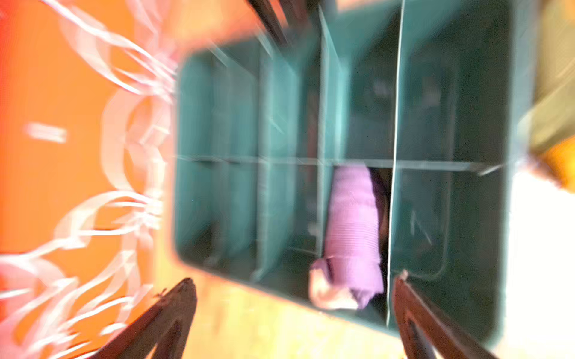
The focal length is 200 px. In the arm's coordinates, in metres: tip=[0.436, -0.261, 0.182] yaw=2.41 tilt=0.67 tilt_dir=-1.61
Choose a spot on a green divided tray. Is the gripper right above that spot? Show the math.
Green divided tray: pixel (400, 87)
Going straight down, the gripper lands at: (335, 240)
Offset right in the picture ≈ 0.054 m
Offset up in the picture ≈ 0.141 m
Picture right, in the arm's axes = (cos(yaw), sin(yaw)) = (cos(2.41), sin(2.41)) = (-0.744, 0.668)
Picture up, in the arm's axes = (-sin(yaw), cos(yaw)) = (-0.668, -0.744)
Move = offset right × picture right + offset up × picture up = 0.054 × (-0.744, 0.668) + 0.141 × (-0.668, -0.744) = (-0.134, -0.069) m
New position = tip + move = (0.436, -0.261) + (-0.134, -0.069) = (0.302, -0.330) m
Length of the move = √((-0.134)² + (-0.069)²) = 0.151 m
Lined up (within 0.02 m)? 0.151 ≥ 0.02, so no
